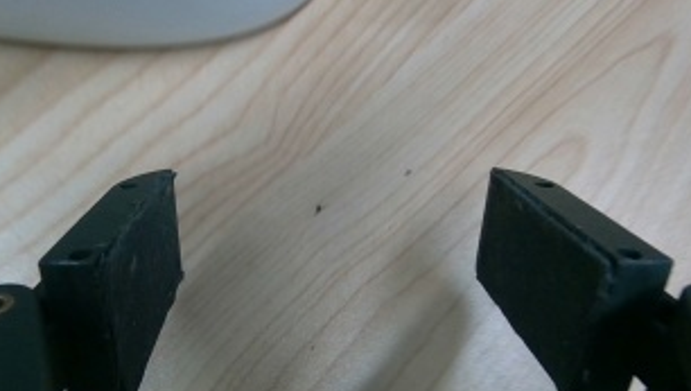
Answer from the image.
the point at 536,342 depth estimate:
8.7 centimeters
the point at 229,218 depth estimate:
11.5 centimeters
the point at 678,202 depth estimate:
13.4 centimeters
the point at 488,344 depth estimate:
11.1 centimeters
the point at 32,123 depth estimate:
11.8 centimeters
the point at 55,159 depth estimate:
11.5 centimeters
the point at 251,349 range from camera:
10.4 centimeters
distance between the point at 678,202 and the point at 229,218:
11.4 centimeters
